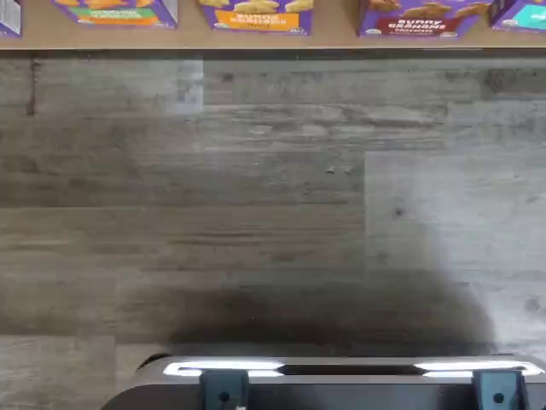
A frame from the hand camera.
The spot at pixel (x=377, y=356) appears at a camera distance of 796 millimeters.
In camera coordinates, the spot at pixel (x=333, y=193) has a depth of 794 millimeters.
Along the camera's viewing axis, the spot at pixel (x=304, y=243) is 796 millimeters out.
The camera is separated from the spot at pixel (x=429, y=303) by 794 millimeters.
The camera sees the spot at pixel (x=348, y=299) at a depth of 796 millimeters.
